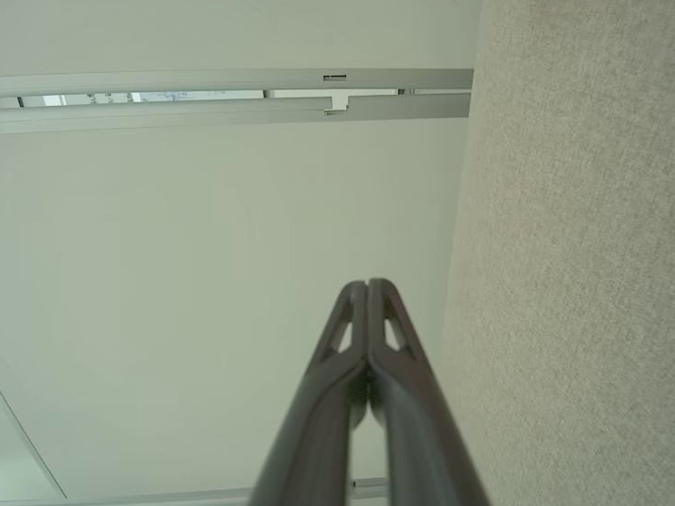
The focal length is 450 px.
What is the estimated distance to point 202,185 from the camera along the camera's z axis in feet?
2.533

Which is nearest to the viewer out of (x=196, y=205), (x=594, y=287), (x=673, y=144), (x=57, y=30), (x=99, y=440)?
(x=673, y=144)

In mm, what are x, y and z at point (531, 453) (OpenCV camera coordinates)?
(127, 131, 291)

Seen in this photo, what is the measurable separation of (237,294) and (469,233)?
0.581 m

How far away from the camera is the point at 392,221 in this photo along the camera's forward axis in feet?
2.681

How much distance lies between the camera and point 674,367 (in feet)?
0.548

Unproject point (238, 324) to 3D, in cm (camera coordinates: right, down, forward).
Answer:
(-20.2, 14.6, 92.9)

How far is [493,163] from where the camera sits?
1.109 ft

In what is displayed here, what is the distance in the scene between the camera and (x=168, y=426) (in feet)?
3.540

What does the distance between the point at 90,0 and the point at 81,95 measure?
13.4 centimetres

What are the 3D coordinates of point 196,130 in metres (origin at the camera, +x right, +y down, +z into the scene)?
(-0.223, -0.195, 0.723)

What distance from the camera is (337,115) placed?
0.719 m

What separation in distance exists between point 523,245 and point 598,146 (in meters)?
0.092

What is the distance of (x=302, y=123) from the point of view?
0.726m

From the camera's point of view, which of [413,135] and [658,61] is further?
[413,135]

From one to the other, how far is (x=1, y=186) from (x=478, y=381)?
2.641 ft

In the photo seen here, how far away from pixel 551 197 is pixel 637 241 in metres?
0.072

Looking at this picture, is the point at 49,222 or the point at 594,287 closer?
the point at 594,287

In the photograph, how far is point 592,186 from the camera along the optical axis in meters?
0.211

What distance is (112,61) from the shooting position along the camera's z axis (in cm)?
67.0

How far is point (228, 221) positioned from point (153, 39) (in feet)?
0.993

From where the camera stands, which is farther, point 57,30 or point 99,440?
point 99,440

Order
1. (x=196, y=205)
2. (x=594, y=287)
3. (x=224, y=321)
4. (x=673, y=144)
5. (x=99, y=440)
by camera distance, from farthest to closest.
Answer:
(x=99, y=440)
(x=224, y=321)
(x=196, y=205)
(x=594, y=287)
(x=673, y=144)
